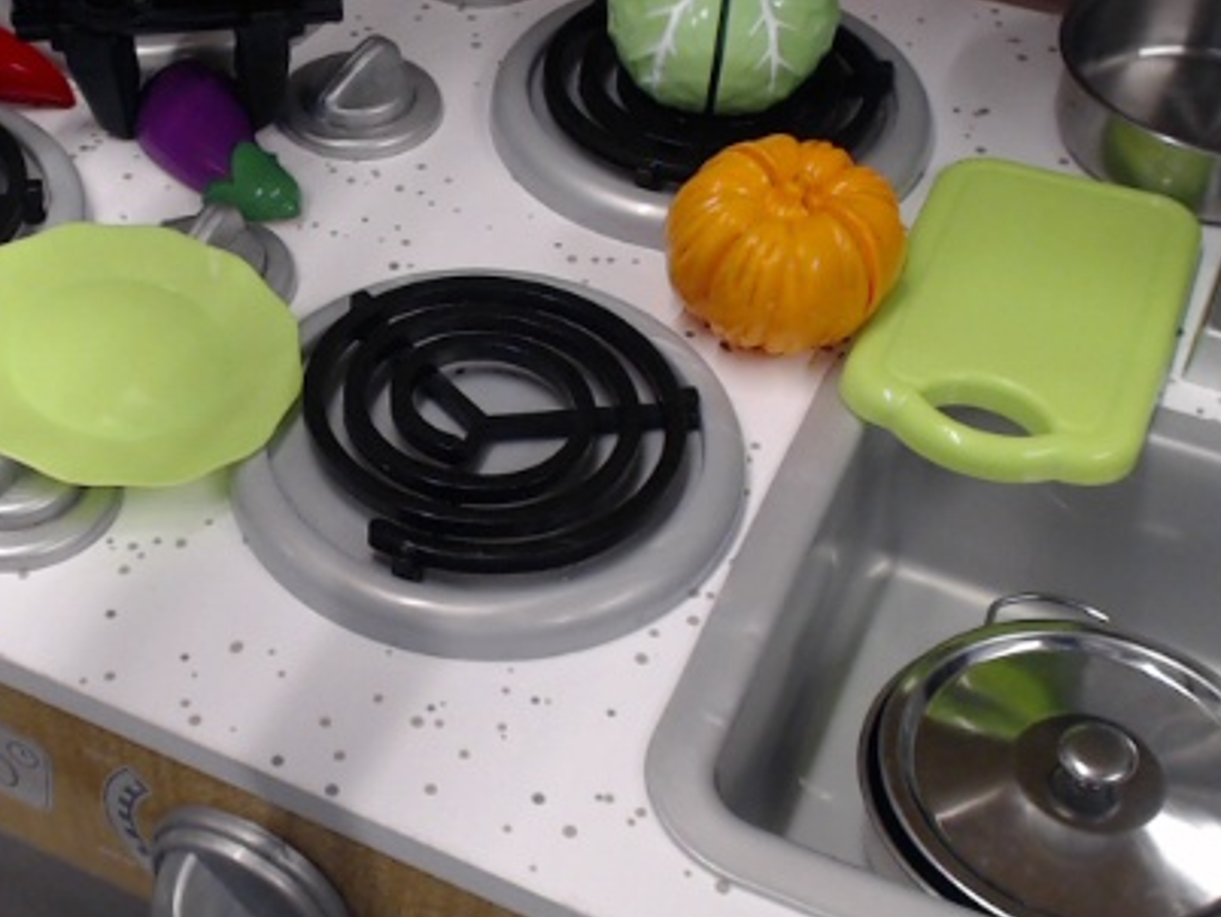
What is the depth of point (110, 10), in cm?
55.8
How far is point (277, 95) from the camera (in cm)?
57.6
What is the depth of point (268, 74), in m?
0.567
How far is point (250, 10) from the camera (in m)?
0.555
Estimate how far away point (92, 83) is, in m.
0.568
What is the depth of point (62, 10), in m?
0.553
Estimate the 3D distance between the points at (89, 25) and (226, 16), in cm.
4.1
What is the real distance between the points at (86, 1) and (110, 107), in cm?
3.8
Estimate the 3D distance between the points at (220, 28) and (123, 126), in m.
0.047
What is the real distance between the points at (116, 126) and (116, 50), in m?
0.026
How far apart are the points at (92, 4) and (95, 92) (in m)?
0.030
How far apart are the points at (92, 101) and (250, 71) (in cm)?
5.1
